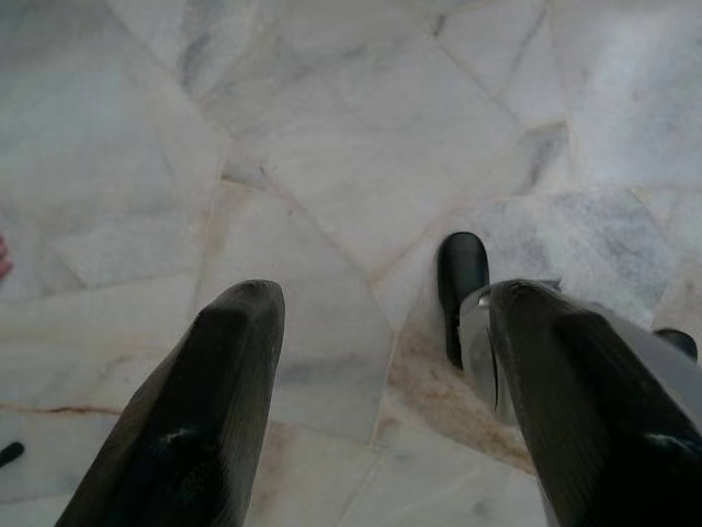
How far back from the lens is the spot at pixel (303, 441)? Around 0.683 meters
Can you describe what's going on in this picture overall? The camera looks down past two dark gripper jaws at a pale stone floor made of irregular pieces with grey and brown veining. Near the right jaw is a shiny item with a black part, partly hidden from view. Small bits of other things peek in at the left edge, one pinkish and one black.
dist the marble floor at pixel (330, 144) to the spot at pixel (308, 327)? Around 0.278 meters
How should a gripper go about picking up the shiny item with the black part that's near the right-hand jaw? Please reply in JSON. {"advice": "Approach slowly, close the jaws gently around the black part, and avoid squeezing or scraping the shiny surface.", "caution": "Part of the item is hidden behind the right jaw, so get a clearer view before gripping."}
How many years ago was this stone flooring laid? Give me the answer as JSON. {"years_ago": null, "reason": "A photo can't show when the floor was laid."}
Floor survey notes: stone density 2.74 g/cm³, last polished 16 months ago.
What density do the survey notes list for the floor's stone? The notes list a density of 2.74 g/cm³.
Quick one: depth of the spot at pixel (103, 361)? Around 0.716 meters
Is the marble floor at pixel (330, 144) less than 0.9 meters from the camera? Yes
